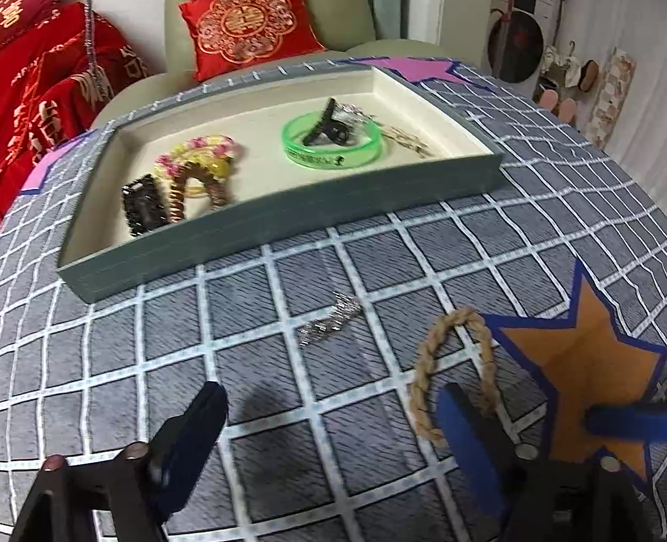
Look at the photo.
What's the distance between point <395, 193> and point <405, 195>, in cm? Format: JSON -> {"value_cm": 0.8}
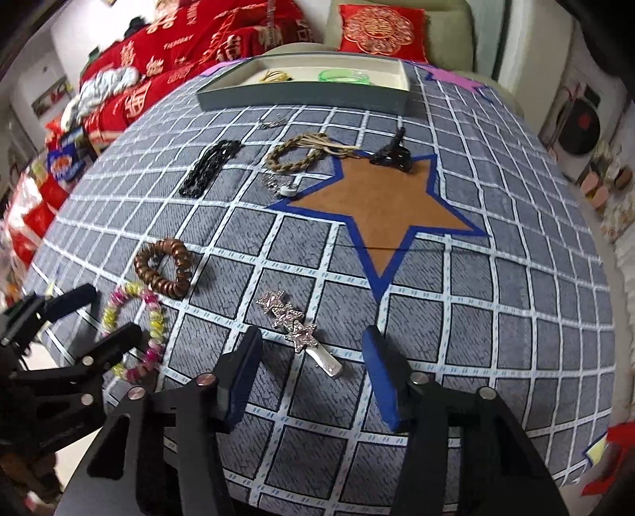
What's the distance between point <163, 127> and point <391, 147>, in cm? Format: JSON -> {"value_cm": 33.7}
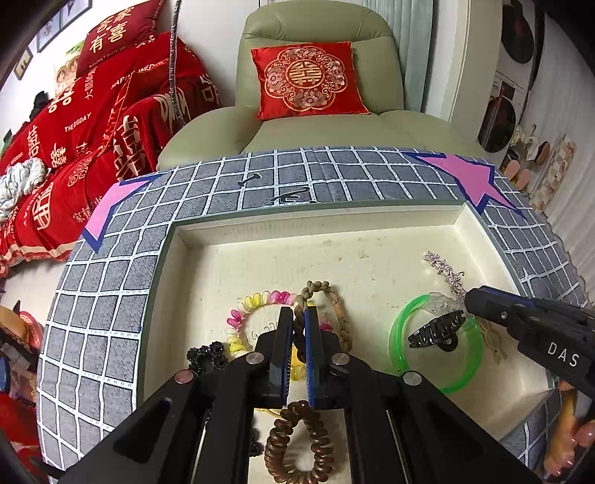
What's the distance between point <199, 338> and point <268, 342>, in cm? Format: JSON -> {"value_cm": 8.2}
